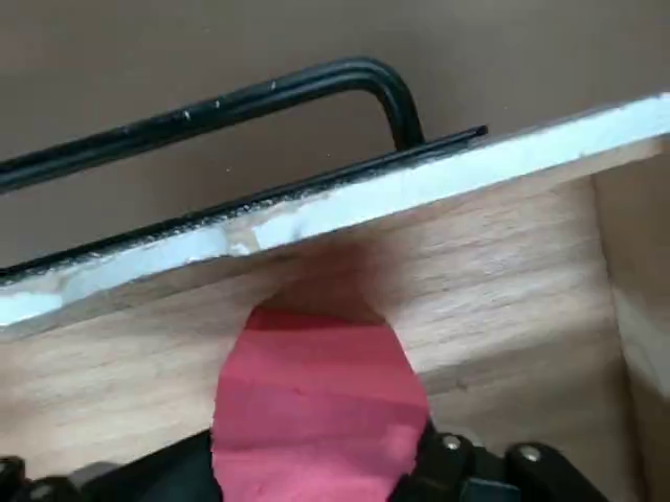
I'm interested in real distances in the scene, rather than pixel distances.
**Question:** how far away is the point at (596, 104) from the point at (295, 178)
**Answer:** They're about 20.9 cm apart.

**Question:** For this image, determine the depth of the point at (596, 104).
**Answer:** Looks like 27.2 cm.

**Question:** What's the as-the-crow-flies distance from the red bag near (319, 413) to the point at (210, 297)?
**Answer:** Looks like 8.0 cm.

**Question:** I need to know which is nearer the camera, the red bag near (319, 413) or the point at (210, 297).
**Answer:** It looks like the red bag near (319, 413) is nearer.

**Question:** Find the distance between the point at (69, 109) and the point at (161, 41).
**Answer:** 7.3 cm or so.

**Question:** camera to the point at (161, 41) distance pls
**Answer:** 24.9 cm from the camera.

**Question:** dist the point at (360, 412) to the point at (474, 60)?
**Answer:** It's about 24.0 cm.

**Question:** The point at (295, 178) is how far from the camera?
**Answer:** Roughly 27.2 cm from the viewpoint.

